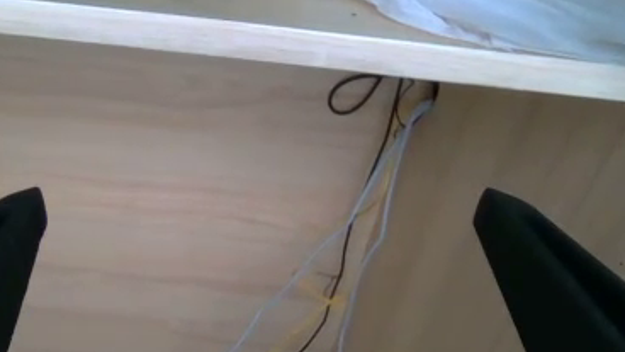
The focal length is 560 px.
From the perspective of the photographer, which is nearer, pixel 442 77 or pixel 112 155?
pixel 442 77

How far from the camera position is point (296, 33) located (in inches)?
10.93

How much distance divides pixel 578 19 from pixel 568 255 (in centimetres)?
20.4

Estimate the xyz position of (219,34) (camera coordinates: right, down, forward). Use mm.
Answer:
(-46, -68, 271)

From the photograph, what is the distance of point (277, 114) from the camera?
82.0cm

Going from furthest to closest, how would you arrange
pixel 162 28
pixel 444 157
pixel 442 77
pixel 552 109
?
1. pixel 444 157
2. pixel 552 109
3. pixel 442 77
4. pixel 162 28

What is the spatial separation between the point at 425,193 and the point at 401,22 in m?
0.46

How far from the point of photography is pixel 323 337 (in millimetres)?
1052

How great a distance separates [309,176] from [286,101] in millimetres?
131

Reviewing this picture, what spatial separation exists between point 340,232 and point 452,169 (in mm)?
281

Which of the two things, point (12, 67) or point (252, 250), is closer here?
point (12, 67)

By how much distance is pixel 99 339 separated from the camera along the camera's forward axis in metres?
1.02

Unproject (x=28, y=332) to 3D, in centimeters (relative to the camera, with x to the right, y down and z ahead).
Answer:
(-56.3, 30.8, 99.7)

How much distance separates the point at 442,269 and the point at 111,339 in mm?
678

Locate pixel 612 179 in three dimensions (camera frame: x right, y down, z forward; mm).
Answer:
(218, 5, 454)

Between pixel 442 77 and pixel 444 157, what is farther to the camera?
pixel 444 157

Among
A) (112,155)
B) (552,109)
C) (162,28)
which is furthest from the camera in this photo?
(112,155)

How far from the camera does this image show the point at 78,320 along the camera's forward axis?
0.99 meters

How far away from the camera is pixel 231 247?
937mm

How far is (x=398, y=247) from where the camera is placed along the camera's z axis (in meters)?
0.81

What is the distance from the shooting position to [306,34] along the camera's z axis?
0.914ft

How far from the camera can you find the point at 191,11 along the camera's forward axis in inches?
10.76

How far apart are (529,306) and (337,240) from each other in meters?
0.82
